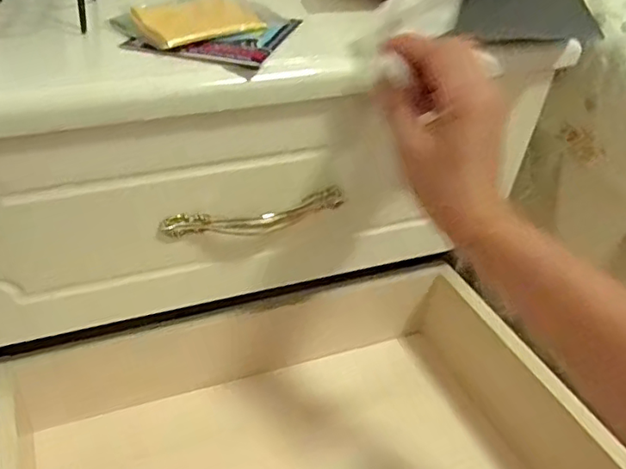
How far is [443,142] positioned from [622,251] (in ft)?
0.759

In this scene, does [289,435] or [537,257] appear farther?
[289,435]

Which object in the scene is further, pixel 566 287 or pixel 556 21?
pixel 556 21

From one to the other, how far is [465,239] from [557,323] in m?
0.068

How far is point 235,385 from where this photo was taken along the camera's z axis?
0.546m

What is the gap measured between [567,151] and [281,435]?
345mm

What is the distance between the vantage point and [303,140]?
419 mm

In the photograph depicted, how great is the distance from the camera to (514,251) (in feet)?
1.176

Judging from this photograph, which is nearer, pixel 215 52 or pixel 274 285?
pixel 215 52

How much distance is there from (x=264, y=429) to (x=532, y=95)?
35.7 centimetres

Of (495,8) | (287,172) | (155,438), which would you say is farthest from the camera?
(495,8)

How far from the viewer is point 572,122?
1.717 ft

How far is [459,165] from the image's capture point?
1.182 ft

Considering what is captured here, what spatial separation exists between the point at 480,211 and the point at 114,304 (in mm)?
273

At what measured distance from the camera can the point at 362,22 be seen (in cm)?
41.5

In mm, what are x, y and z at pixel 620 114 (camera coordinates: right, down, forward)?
(232, -91, 487)

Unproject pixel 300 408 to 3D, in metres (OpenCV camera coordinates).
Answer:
(-0.013, 0.158, 0.535)

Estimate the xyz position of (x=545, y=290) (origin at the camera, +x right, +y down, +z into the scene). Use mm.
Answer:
(130, 32, 353)

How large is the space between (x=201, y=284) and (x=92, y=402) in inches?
5.19

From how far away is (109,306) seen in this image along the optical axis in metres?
0.442

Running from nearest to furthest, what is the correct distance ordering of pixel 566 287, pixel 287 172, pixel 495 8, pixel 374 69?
pixel 566 287 < pixel 374 69 < pixel 287 172 < pixel 495 8

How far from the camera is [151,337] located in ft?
1.617

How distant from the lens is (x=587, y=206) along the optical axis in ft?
1.720
